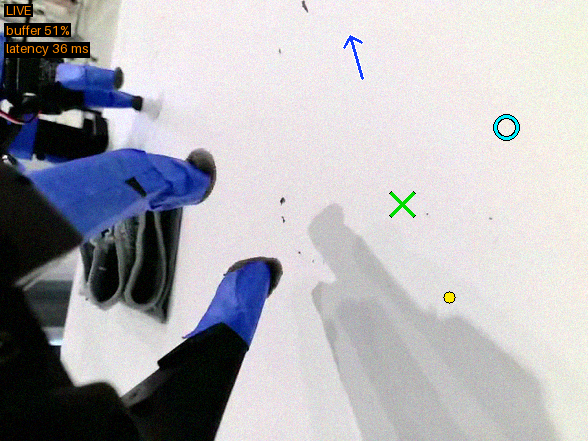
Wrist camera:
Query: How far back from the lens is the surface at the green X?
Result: Around 135 mm.
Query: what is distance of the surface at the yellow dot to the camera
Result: Around 118 mm.
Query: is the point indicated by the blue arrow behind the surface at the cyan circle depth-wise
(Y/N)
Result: Y.
